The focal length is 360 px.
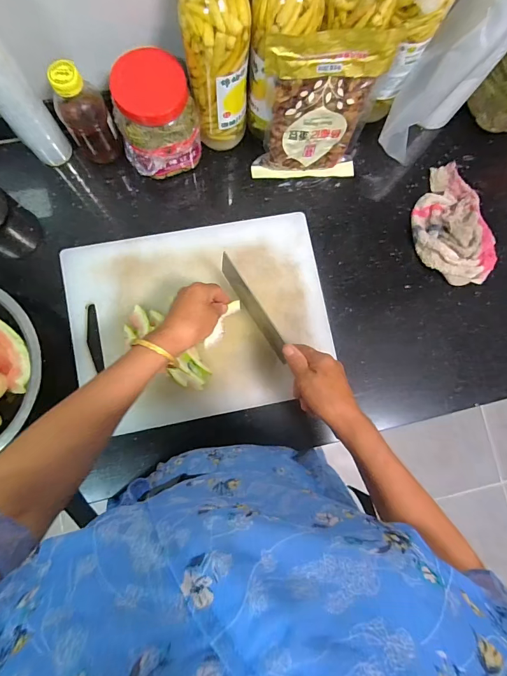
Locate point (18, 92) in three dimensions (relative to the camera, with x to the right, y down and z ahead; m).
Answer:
(-0.307, -0.321, 0.471)

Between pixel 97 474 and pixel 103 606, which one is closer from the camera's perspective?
pixel 103 606

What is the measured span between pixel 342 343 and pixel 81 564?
0.483 meters

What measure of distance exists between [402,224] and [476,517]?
1246 millimetres

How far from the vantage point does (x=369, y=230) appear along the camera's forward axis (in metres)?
0.611

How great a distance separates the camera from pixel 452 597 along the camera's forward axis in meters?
0.169

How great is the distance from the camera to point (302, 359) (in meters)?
0.447

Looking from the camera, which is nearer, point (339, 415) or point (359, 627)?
point (359, 627)

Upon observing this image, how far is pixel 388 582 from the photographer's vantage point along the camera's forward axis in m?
0.166

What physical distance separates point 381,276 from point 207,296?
1.010 feet

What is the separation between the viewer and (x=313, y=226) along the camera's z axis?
610mm

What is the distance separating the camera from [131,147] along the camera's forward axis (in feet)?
1.720

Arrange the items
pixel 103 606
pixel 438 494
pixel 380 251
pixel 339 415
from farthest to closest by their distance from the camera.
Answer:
pixel 438 494 → pixel 380 251 → pixel 339 415 → pixel 103 606

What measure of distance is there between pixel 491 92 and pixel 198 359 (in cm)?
64.4

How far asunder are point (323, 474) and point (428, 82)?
0.574 meters

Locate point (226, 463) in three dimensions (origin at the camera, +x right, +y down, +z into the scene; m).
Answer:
(-0.030, 0.141, 0.405)

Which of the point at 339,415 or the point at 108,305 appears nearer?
the point at 339,415

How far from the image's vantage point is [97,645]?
0.442ft

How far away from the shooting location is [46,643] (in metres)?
0.135

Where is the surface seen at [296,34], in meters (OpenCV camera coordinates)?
(0.050, -0.353, 0.419)

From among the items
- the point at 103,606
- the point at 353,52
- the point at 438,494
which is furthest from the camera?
the point at 438,494

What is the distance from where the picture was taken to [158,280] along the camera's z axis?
57.0cm

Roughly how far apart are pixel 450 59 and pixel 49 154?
0.607m
